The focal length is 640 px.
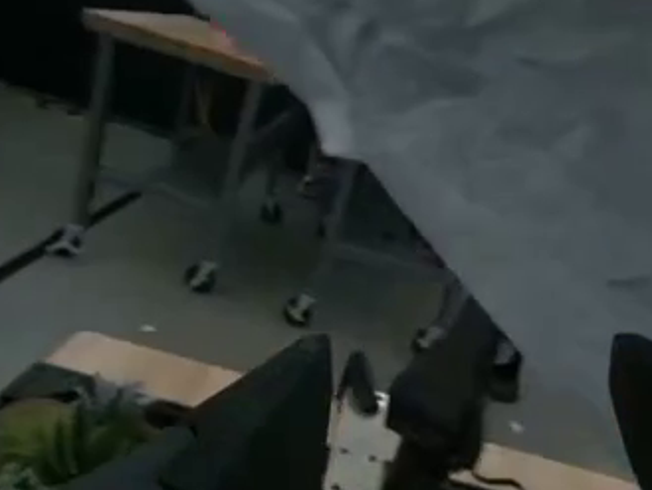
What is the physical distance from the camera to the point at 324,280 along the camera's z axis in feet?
10.359

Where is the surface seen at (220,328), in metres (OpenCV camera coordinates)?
(-0.399, 0.326, 2.596)

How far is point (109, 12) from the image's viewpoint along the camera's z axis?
2.610 m

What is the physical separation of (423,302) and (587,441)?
1.061m

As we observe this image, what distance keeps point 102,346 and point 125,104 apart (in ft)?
12.077

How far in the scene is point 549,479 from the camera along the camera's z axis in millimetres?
726

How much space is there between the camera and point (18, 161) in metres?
3.702

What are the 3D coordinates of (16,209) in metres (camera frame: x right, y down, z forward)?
(-1.392, -0.162, 3.155)

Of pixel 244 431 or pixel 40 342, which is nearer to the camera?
pixel 244 431

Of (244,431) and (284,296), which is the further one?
(284,296)

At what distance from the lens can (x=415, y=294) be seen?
327.0cm

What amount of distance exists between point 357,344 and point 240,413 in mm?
2644

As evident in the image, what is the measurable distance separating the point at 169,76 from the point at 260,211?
103.8 centimetres

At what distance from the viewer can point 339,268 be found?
3321 mm

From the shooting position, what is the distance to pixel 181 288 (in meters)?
2.810

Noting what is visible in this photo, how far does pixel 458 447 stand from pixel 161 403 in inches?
11.81

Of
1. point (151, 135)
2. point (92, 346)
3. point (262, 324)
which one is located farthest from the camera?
point (151, 135)

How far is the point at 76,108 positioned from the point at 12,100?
423 millimetres

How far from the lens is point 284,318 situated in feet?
9.113

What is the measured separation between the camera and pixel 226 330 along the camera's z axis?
8.488ft

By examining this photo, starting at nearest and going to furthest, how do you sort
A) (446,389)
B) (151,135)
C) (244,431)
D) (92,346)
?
(244,431) → (446,389) → (92,346) → (151,135)

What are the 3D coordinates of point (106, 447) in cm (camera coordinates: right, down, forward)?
(-15.6, 14.6, 48.8)

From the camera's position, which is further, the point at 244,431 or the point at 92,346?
the point at 92,346
